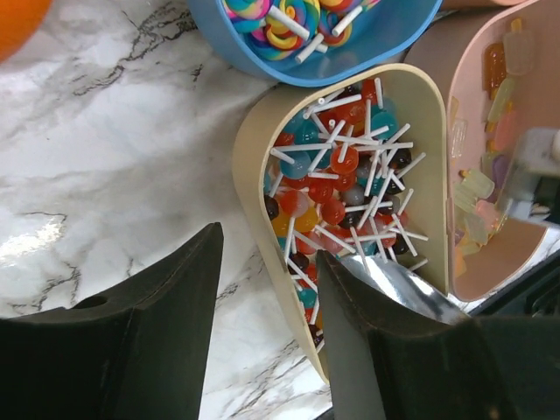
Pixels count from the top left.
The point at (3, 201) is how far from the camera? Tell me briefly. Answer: Maybe 13.4 centimetres.
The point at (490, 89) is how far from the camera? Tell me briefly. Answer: Maybe 22.4 centimetres.
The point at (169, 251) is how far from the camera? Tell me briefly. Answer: Maybe 17.4 centimetres.
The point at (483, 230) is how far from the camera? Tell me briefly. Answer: Maybe 26.1 centimetres.
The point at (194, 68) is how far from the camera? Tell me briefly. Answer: Maybe 14.7 centimetres.
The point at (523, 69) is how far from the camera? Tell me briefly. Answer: Maybe 21.7 centimetres.
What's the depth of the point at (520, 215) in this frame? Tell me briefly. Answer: Roughly 12.7 centimetres.
